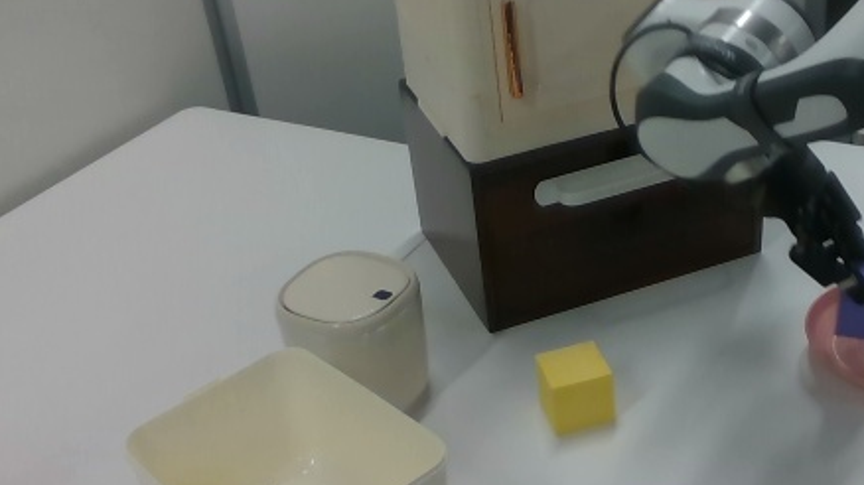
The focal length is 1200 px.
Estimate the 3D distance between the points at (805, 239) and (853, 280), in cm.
7.1
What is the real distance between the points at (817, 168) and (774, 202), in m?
0.052
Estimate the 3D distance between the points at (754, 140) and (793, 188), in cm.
20.4
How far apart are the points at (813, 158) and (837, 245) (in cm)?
8.6
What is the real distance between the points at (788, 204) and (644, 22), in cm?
22.0
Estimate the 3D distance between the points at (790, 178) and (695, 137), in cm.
19.1
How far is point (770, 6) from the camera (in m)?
1.005
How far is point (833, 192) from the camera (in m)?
1.207
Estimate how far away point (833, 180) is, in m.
1.205
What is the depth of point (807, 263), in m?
1.125
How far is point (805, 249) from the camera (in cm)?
111.7
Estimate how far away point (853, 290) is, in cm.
116.1
